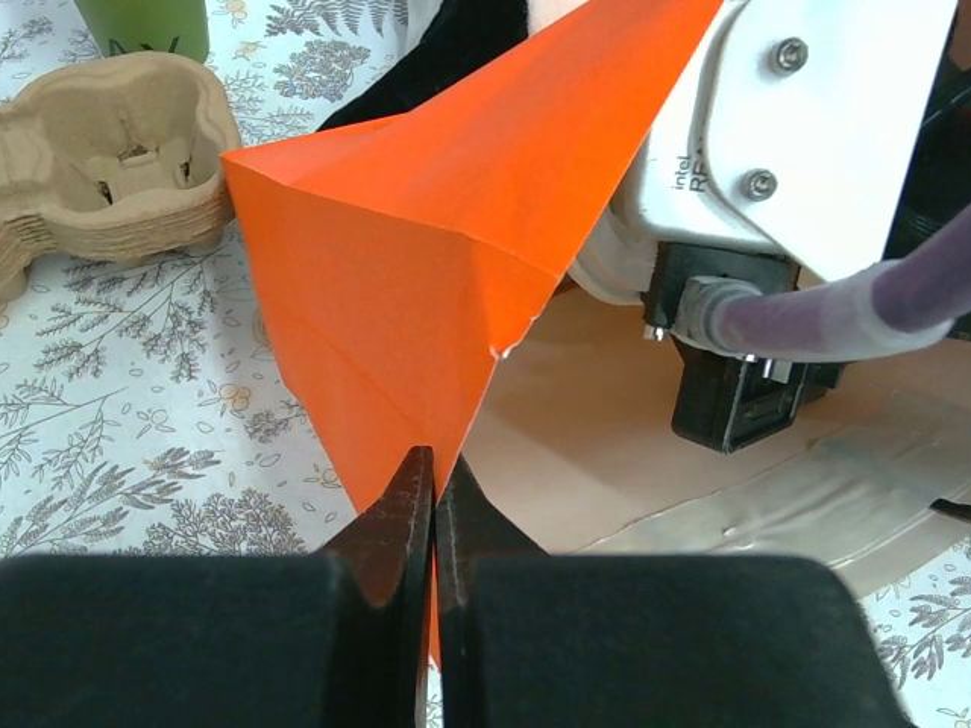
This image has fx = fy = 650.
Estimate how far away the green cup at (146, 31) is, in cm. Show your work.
Actual size ≈ 6.8 cm
Endpoints: (90, 31), (208, 31)
Size in pixels = 208 - 90 = 118 px
Distance from the camera = focal length × actual size / size in pixels = 650 × 6.8 / 118 = 37.5 cm
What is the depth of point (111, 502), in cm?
32.0
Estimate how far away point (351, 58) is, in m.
0.46
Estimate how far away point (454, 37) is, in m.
0.35
